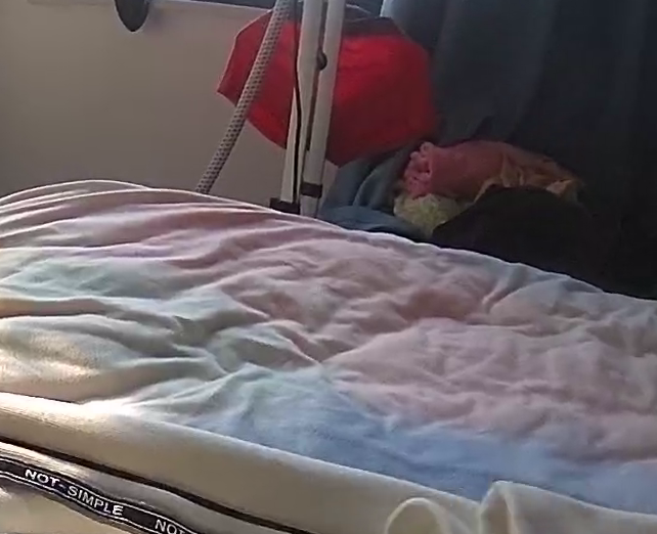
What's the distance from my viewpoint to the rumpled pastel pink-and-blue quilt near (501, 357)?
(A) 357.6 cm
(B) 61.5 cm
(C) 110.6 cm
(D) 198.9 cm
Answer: (B)
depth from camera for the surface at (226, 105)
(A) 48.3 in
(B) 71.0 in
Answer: (B)
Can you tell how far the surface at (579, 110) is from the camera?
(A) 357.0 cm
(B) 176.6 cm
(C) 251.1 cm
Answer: (B)
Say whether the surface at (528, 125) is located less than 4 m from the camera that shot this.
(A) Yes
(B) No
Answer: (A)
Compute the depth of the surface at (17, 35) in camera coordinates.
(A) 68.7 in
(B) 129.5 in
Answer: (A)
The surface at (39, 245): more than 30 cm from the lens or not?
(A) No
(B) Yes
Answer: (B)
